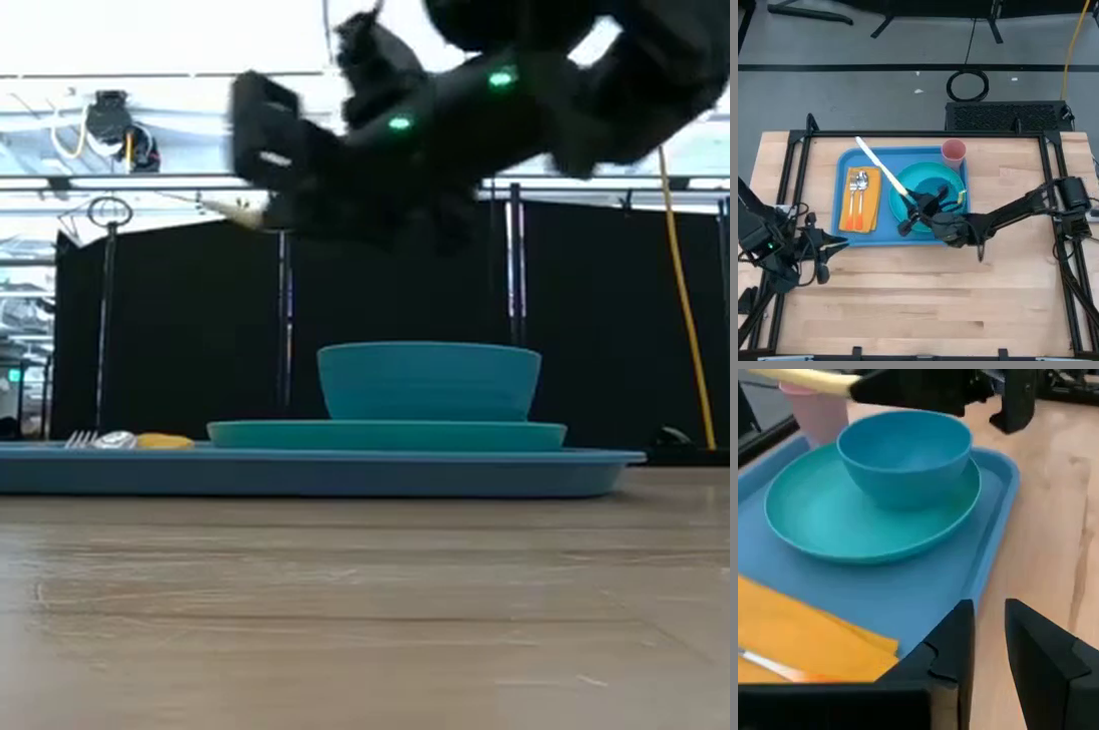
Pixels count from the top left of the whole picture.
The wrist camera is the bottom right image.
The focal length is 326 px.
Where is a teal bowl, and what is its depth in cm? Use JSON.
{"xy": [906, 454], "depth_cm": 41.7}
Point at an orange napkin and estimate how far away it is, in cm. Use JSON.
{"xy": [764, 624], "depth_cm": 27.2}
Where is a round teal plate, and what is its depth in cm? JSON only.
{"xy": [823, 519], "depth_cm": 37.6}
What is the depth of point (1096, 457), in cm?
49.4
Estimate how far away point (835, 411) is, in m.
0.42
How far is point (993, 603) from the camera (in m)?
0.30
